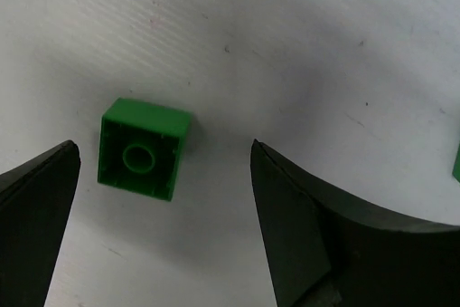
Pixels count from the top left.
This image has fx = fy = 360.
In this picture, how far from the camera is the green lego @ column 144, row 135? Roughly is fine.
0.14 metres
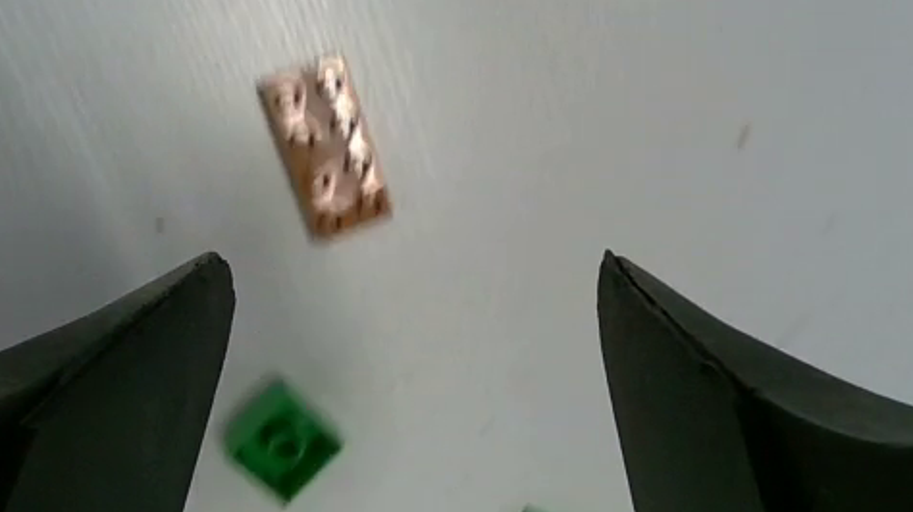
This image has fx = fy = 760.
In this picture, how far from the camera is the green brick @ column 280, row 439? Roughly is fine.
0.28 metres
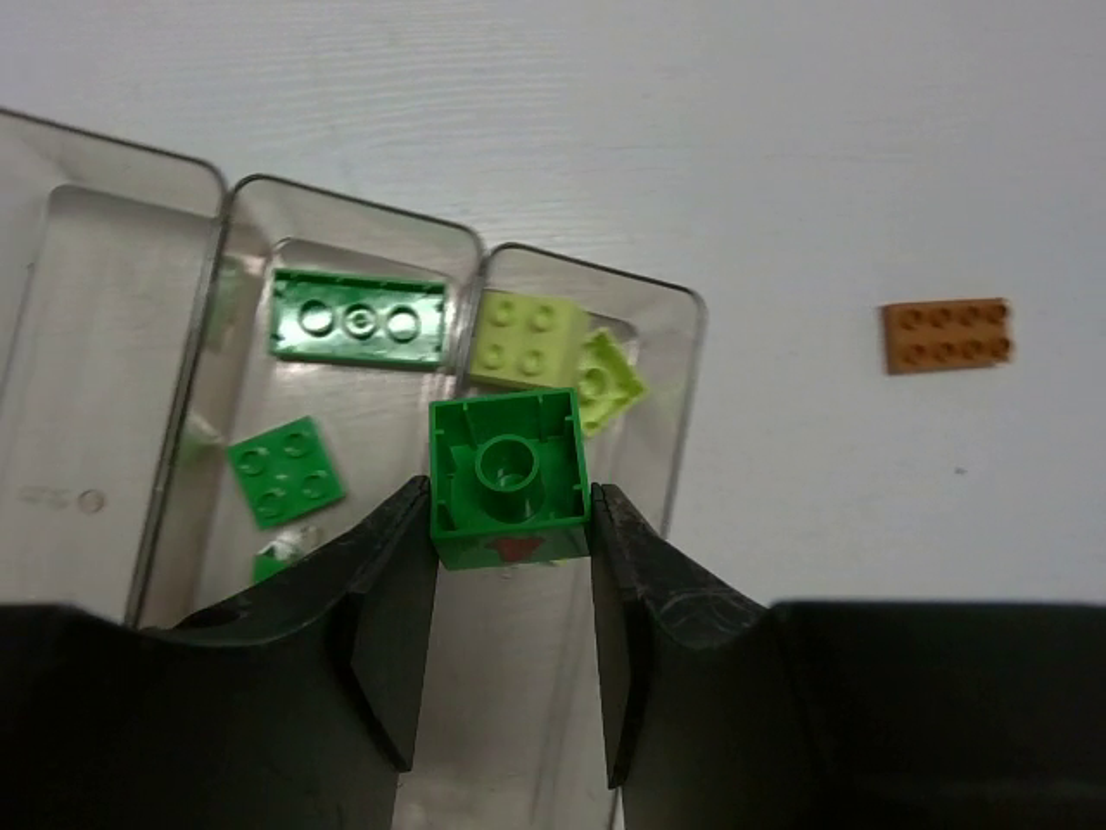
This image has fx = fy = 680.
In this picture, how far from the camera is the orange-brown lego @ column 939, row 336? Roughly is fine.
0.31 metres
